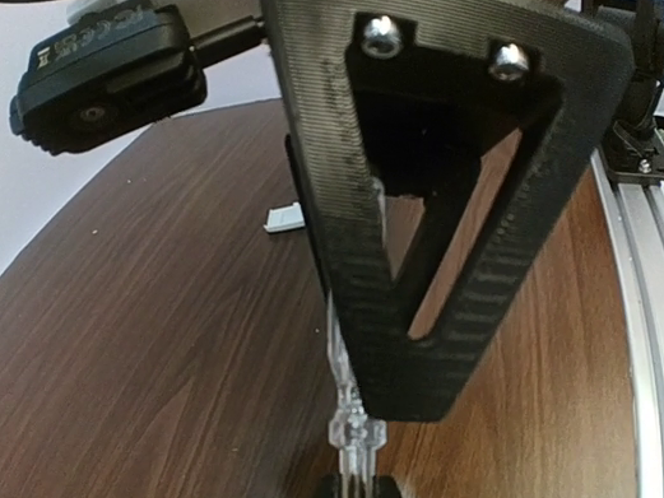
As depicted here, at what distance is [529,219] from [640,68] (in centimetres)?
34.8

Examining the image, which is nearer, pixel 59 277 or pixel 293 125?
pixel 293 125

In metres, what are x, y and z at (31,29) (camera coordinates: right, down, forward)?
(-0.485, -0.357, 0.516)

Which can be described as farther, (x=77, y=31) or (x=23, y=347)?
(x=23, y=347)

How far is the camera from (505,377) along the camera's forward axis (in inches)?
8.38

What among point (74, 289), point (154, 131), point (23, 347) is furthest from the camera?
point (154, 131)

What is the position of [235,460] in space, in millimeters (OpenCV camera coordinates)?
(-55, 117, 216)

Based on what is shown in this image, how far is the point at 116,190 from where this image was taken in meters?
0.554

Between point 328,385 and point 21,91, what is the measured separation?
0.210m

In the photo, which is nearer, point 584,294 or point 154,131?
point 584,294

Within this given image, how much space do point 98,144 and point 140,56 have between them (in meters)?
0.042

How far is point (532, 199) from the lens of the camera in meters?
0.064

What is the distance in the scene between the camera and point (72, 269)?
1.406 feet

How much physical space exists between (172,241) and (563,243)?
1.143ft

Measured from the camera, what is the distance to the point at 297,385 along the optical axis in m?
0.246

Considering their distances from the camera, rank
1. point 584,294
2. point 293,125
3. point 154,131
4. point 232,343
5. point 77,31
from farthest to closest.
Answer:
1. point 154,131
2. point 232,343
3. point 584,294
4. point 77,31
5. point 293,125

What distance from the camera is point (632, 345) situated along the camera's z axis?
0.200 m

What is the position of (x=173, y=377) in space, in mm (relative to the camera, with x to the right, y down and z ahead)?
(-110, 87, 273)

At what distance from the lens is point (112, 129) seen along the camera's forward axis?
112 millimetres

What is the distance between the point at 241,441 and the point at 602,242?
27.4cm

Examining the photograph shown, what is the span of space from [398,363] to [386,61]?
0.160ft

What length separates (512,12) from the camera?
56mm

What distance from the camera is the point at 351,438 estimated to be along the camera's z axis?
0.089 m
